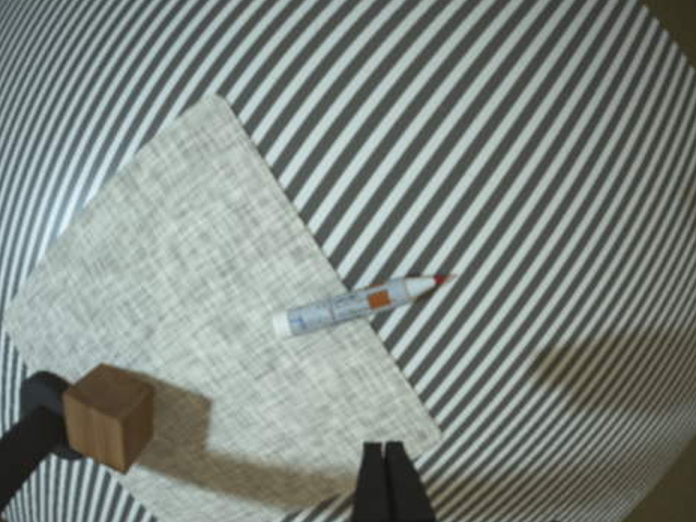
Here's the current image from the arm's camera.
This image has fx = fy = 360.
Q1. Estimate how far from the lens the cube at (110, 416) is. In centimeters, please. Round it. Just the number.
A1. 18

Q2. What's the straight distance from the cube at (110, 416) over to the marker at (350, 306)? In centimeters, please. Round it. Just the number.
A2. 18

Q3. What is the depth value of the marker at (350, 306)? In centimeters, please. Round it. Just the number.
A3. 21

Q4. What's the distance from my viewpoint to the spot at pixel (693, 144)? In centimeters, please. Round it. Just the number.
A4. 21

Q5. I'm wondering how far the spot at pixel (693, 144) is from the spot at pixel (129, 434). In centimeters, please. Round it. Just the number.
A5. 53

